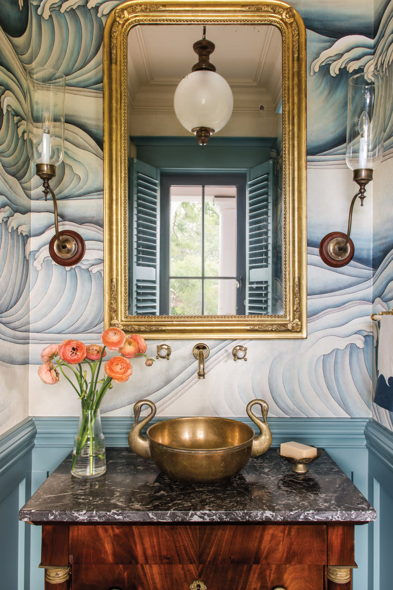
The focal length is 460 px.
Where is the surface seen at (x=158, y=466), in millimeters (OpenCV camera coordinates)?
(-104, 469, 1251)

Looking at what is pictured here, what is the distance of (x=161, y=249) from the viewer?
5.33 ft

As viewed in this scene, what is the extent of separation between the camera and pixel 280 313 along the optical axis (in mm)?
1636

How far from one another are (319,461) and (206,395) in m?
0.44

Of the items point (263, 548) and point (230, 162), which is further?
point (230, 162)

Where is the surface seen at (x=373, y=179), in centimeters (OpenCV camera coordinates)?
(64, -42, 166)

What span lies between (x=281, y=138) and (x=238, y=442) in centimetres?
106

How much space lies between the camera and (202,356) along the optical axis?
1.59m

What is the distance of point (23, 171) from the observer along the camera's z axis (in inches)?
62.6

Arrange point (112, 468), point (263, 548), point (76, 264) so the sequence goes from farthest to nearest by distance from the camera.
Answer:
point (76, 264) → point (112, 468) → point (263, 548)

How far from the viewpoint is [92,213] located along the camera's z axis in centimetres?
166

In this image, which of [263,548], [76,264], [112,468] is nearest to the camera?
[263,548]

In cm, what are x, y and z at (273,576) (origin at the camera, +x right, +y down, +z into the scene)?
(19, 71, 115)

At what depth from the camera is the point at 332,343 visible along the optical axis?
1.67m

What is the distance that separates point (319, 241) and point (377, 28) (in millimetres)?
782

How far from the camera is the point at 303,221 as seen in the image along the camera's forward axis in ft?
5.38

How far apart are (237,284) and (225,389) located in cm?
39

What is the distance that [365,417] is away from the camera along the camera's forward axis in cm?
167

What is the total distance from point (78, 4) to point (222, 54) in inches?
21.9

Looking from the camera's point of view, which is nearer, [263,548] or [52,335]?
[263,548]

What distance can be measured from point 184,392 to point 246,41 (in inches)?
50.1

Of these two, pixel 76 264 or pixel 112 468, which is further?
pixel 76 264

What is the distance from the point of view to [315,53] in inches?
65.3
